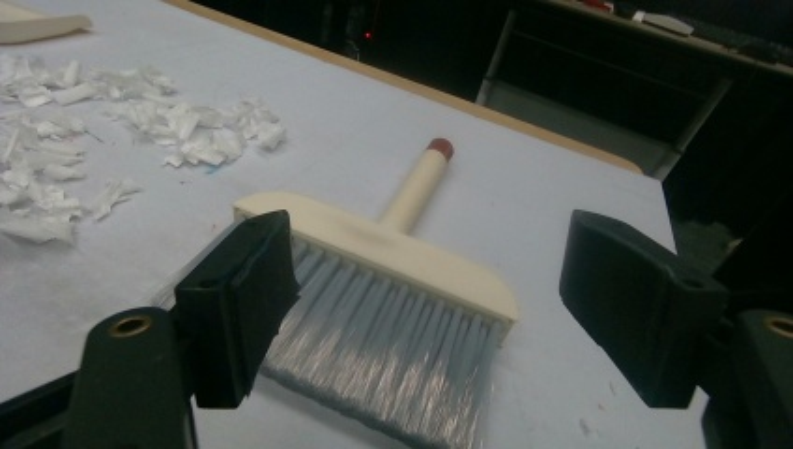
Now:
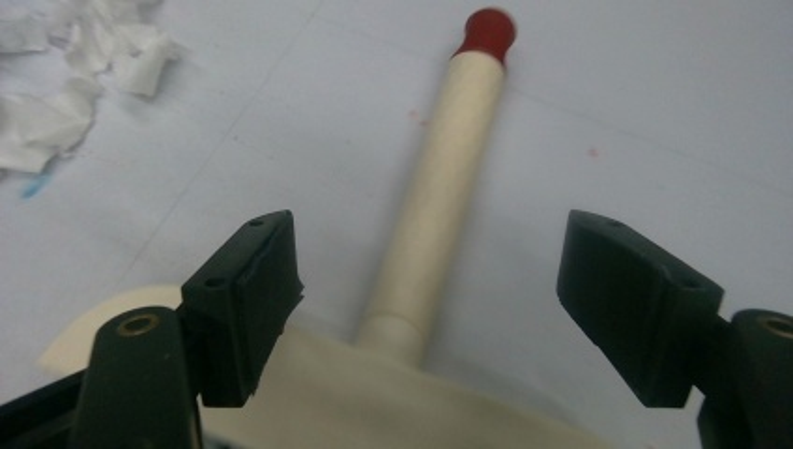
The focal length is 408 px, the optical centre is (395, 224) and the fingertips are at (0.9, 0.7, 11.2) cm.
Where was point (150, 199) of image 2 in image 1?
[267, 184]
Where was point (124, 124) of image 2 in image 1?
[256, 158]
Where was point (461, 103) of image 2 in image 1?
[425, 168]
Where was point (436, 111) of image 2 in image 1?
[412, 172]
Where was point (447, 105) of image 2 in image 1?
[418, 168]
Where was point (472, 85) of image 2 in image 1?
[431, 162]
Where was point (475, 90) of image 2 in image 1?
[433, 165]
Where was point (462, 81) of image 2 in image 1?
[426, 160]
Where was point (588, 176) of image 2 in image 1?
[486, 214]
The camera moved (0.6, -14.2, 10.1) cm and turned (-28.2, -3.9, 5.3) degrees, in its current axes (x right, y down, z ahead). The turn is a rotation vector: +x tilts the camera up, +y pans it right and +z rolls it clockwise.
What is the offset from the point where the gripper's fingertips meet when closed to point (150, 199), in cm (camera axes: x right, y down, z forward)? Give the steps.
Same point in image 1: (267, 184)
Lens distortion: small
With the camera's turn undone = (267, 184) rotated by (28.2, 3.9, -5.3) degrees = (263, -31)
Shift in y = -31 - 199 = -230 px
Pixels from centre = -31 - 224 = -255 px
Depth = (focal length × move down - pixels from centre × move ahead) / shift = (408 × (-14.2) - (-255) × 10.1) / (-230) = (-5793.6 - (-2575.5)) / (-230) = -3218.1 / (-230) = 14.0 cm
Right of the camera = (x - centre x) × depth / focal length = (150 - 395) × 14.0 / 408 = -8.4 cm
Down from the camera = (y - centre y) × depth / focal length = (199 - 224) × 14.0 / 408 = -0.9 cm
Offset = (right, down, depth) - fingertips = (-8.4, -0.9, 14.0) - (0.9, 0.7, 11.2) = (-9.3, -1.6, 2.8) cm
Between the fingers? no
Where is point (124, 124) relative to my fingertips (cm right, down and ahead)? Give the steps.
Same point in image 1: (256, 158)
Lens distortion: small
With the camera's turn undone = (256, 158) rotated by (28.2, 3.9, -5.3) degrees = (242, -66)
Shift in y = -66 - 124 = -190 px
Pixels from centre = -66 - 224 = -290 px
Depth = (focal length × move down - pixels from centre × move ahead) / shift = (408 × (-14.2) - (-290) × 10.1) / (-190) = (-5793.6 - (-2929)) / (-190) = -2864.6 / (-190) = 15.1 cm
Right of the camera ≈ -10.2 cm
Down from the camera ≈ -3.7 cm
Offset = (right, down, depth) - fingertips = (-10.2, -3.7, 15.1) - (0.9, 0.7, 11.2) = (-11.1, -4.4, 3.9) cm
Between the fingers? no
